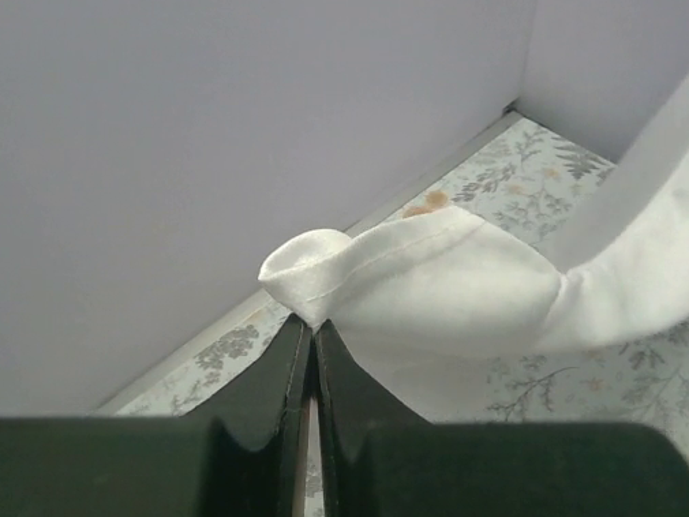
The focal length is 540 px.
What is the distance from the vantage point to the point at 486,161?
30.72 inches

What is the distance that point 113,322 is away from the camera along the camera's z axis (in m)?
0.56

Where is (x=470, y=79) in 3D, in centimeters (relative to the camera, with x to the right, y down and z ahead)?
(17.1, -24.4, 73.9)

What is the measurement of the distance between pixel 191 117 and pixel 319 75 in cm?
14.8

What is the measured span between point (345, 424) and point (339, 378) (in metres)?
0.02

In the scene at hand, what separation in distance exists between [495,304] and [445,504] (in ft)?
0.50

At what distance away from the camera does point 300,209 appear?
2.141ft

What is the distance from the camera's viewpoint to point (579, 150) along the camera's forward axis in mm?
770

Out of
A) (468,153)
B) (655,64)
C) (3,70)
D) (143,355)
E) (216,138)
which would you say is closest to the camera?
(3,70)

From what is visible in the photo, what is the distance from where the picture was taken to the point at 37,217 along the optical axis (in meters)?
0.43

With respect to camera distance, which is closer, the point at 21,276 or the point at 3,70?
the point at 3,70

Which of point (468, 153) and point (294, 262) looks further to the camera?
point (468, 153)

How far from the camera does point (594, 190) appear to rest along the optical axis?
0.72 meters

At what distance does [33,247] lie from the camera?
0.44m

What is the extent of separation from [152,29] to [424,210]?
0.44m

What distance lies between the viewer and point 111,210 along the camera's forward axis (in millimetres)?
474

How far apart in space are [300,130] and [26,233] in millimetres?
288

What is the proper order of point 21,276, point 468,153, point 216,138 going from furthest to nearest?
1. point 468,153
2. point 216,138
3. point 21,276

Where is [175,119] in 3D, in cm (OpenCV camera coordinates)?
(-15.0, -12.3, 46.7)

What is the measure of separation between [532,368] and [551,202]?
247mm

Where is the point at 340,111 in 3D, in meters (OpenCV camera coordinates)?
(-0.005, -0.165, 0.601)

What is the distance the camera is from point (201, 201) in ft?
1.77
